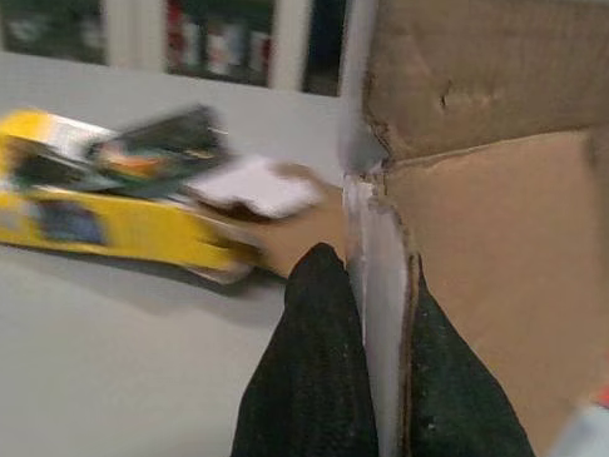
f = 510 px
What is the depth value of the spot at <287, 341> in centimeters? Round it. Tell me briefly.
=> The estimated depth of the spot at <287, 341> from the camera is 7 cm.
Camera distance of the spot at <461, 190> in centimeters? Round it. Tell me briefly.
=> The estimated depth of the spot at <461, 190> from the camera is 14 cm.
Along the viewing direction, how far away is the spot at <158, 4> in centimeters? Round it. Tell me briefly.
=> The spot at <158, 4> appears at a camera distance of 112 cm.
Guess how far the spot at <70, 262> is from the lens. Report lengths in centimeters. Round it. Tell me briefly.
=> The estimated depth of the spot at <70, 262> from the camera is 27 cm.
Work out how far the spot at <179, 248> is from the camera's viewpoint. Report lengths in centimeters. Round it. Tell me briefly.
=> Seen from the camera, the spot at <179, 248> lies at a depth of 27 cm.
